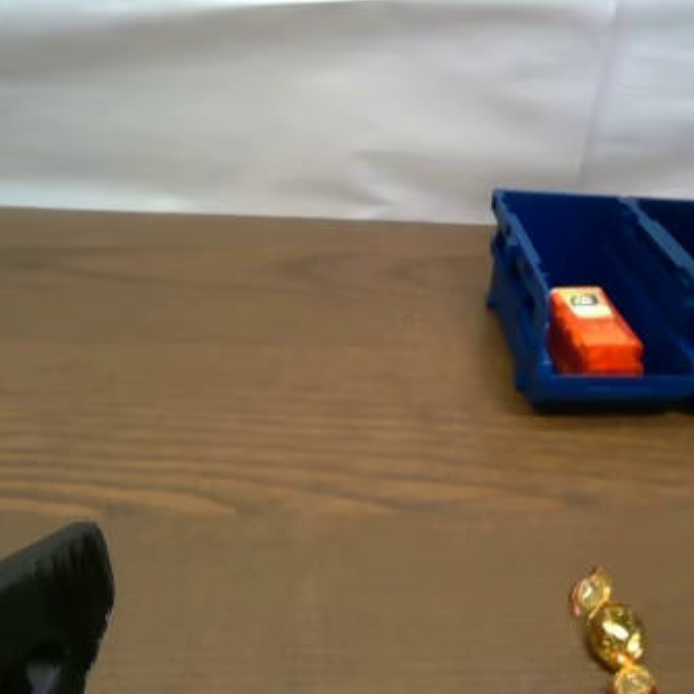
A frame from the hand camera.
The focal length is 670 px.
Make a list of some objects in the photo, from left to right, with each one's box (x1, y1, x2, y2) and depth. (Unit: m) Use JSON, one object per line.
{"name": "orange box", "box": [547, 287, 642, 376], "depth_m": 0.392}
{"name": "gold wrapped candy", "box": [570, 568, 657, 694], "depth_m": 0.264}

